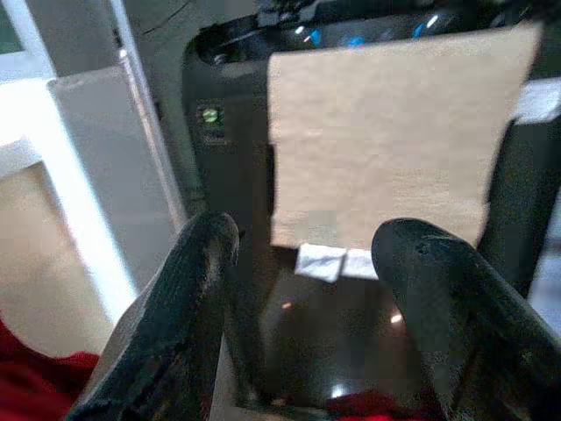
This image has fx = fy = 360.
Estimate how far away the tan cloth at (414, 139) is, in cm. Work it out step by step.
True size ≈ 25.7 cm
Endpoints: (276, 149), (502, 133)
Apparent size = sqrt((502 - 276)^2 + (149 - 133)^2) = 227 px
Distance = focal length * true size / apparent size = 360 * 25.7 / 227 = 40.8 cm
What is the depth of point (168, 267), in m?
0.068
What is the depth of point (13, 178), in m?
0.439
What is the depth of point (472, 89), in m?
0.364
